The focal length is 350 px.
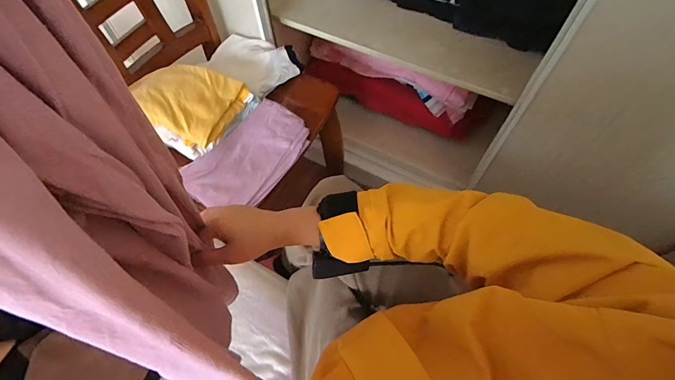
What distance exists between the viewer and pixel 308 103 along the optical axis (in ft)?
3.14

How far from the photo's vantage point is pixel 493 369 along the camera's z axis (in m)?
0.23

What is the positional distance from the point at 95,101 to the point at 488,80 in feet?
2.60

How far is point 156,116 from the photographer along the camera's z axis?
2.416 ft

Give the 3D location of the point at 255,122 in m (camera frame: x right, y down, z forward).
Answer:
(-0.189, -0.156, 0.815)

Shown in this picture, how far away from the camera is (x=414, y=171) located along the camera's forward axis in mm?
1112

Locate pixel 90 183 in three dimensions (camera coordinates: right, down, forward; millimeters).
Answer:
(-129, -3, 185)

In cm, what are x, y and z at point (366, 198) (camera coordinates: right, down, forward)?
(3.3, 1.0, 39.3)

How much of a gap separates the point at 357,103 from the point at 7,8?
117.3cm

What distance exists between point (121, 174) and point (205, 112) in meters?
0.60

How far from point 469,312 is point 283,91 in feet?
2.51

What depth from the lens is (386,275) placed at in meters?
0.52

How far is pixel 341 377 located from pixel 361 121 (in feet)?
3.40

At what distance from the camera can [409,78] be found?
3.342 feet

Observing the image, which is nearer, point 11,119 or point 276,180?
point 11,119

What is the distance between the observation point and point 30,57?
0.14 m

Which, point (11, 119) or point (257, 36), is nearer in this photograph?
point (11, 119)

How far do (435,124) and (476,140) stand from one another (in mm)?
137

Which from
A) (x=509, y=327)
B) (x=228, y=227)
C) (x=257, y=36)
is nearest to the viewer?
(x=509, y=327)

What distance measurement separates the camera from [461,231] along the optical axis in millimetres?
345

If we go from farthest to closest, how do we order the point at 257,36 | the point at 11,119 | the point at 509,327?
the point at 257,36 → the point at 509,327 → the point at 11,119

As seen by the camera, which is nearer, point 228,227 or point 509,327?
point 509,327

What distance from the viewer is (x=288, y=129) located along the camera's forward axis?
807 millimetres
